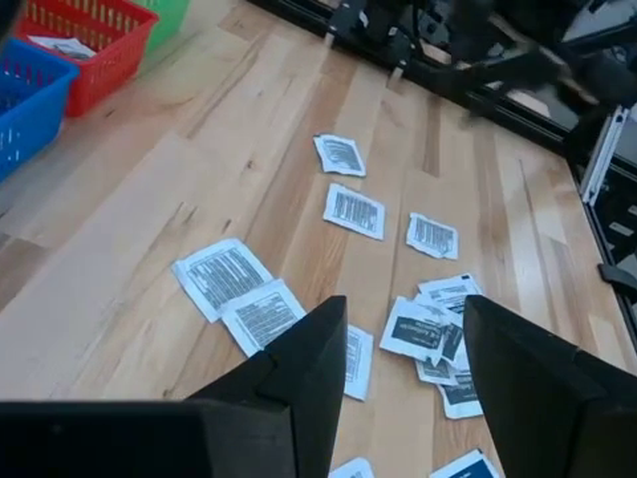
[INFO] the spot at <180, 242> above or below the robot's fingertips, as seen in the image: above
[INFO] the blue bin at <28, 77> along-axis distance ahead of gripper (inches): 8.4
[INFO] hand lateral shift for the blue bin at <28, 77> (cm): 24.3 left
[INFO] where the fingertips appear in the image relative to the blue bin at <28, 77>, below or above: below
